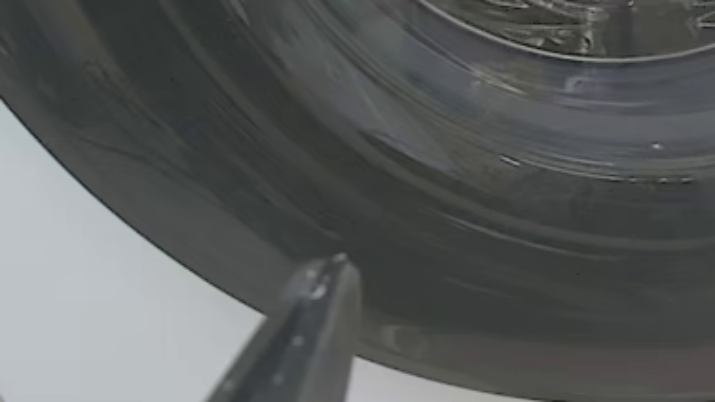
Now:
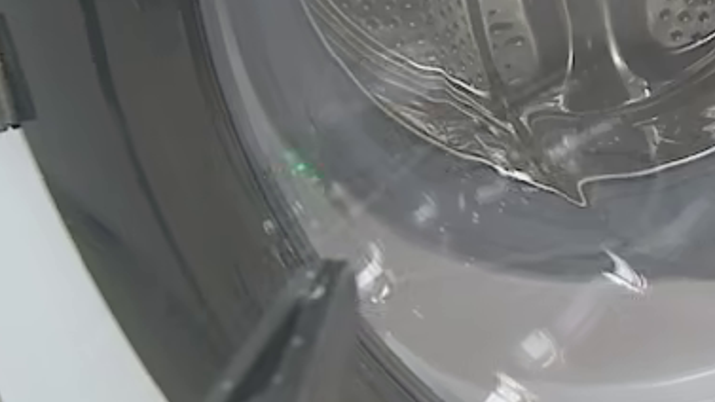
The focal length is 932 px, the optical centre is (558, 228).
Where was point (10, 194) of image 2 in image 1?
out of view
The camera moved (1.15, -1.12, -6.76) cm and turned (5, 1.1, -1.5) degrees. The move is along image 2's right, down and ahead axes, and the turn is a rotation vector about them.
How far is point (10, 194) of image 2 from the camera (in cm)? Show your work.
Match in image 1: out of view, so can't triangulate
Depth by eye ≈ 40.1 cm
